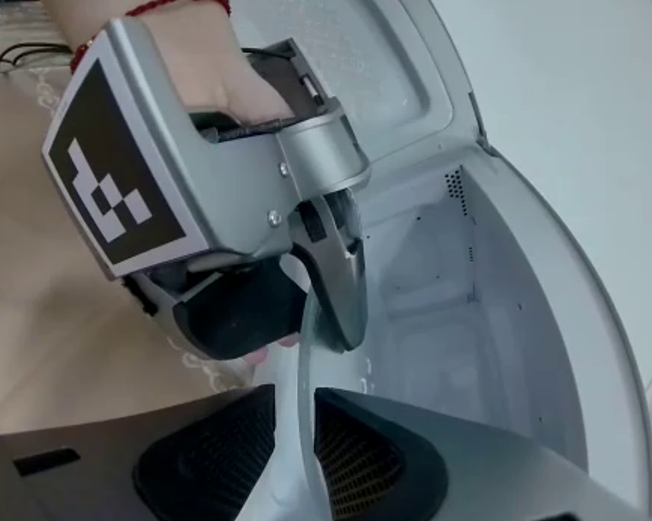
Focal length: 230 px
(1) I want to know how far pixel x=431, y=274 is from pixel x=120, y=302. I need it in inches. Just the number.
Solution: 14.4
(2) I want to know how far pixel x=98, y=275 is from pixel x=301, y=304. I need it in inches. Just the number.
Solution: 5.3
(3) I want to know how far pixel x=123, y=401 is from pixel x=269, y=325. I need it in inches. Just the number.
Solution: 4.2
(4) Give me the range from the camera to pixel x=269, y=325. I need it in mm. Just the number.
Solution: 123
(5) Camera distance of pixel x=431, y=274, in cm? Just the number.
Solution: 33.2
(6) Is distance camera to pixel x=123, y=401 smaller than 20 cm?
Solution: Yes
